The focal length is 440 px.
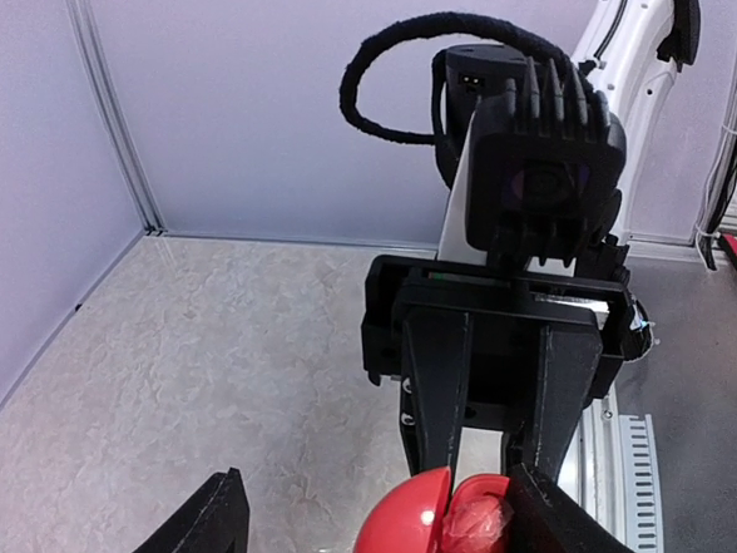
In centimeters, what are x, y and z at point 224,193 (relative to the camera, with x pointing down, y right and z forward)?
(-15.0, -26.1, 76.9)

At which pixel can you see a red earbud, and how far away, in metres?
[475, 527], 0.085 metres

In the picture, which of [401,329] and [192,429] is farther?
[192,429]

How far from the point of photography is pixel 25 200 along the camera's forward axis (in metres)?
0.549

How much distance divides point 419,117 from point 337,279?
25.7 cm

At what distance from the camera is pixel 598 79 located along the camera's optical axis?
252 mm

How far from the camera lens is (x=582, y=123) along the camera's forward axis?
0.080 metres

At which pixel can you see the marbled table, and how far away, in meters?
(218,349), 0.544 meters

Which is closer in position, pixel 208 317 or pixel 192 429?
pixel 192 429

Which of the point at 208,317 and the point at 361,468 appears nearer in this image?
the point at 361,468

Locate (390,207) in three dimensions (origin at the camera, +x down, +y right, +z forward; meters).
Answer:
(-0.111, 0.035, 0.706)

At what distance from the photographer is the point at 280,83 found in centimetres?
60.9

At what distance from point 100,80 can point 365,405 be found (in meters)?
0.708

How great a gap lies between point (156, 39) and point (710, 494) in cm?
95.2

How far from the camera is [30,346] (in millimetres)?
572

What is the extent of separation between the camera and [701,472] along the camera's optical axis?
0.327 meters

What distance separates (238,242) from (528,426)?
67.4 cm

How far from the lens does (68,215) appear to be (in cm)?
64.1

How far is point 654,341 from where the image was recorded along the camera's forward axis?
462 mm
